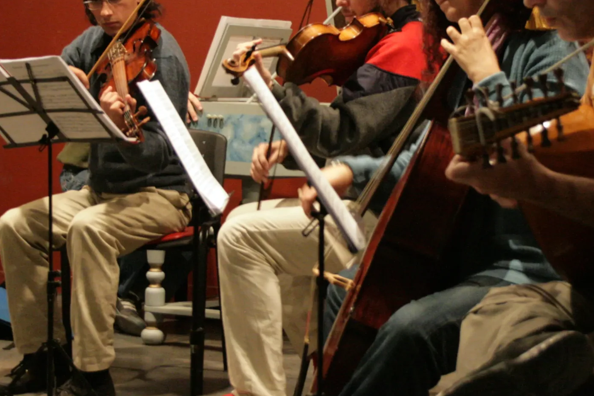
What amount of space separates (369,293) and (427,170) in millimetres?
302

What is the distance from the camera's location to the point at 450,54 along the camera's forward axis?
194 centimetres

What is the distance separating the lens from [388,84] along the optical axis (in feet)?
8.54

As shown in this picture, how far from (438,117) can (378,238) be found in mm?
290

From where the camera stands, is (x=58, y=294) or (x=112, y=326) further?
(x=58, y=294)

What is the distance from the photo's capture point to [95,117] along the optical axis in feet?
8.53

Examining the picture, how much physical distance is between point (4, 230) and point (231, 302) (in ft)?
2.75

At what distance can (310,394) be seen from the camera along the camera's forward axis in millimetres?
1977

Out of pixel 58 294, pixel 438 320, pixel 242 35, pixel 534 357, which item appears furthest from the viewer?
pixel 58 294

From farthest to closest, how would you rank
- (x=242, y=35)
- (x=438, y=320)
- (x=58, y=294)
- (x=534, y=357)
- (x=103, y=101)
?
(x=58, y=294), (x=242, y=35), (x=103, y=101), (x=438, y=320), (x=534, y=357)

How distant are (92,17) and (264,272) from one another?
4.59 ft

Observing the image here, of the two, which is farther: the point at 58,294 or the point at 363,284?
the point at 58,294

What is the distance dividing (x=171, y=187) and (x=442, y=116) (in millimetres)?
1469

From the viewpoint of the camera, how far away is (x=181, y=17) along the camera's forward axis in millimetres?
4401

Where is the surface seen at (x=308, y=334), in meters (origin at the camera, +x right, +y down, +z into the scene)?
(0.03, 0.36, 2.54)

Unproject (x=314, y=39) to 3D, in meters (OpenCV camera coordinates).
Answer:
(0.05, -0.46, 2.75)

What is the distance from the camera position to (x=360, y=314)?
207 centimetres

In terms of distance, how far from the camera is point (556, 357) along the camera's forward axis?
135cm

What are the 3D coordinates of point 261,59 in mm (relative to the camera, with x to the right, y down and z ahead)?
(-112, -445, 3066)

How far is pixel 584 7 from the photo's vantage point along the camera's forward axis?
4.85 ft

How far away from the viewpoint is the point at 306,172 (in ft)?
5.48

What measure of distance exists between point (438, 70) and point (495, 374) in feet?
3.81

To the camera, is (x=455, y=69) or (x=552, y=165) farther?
(x=455, y=69)
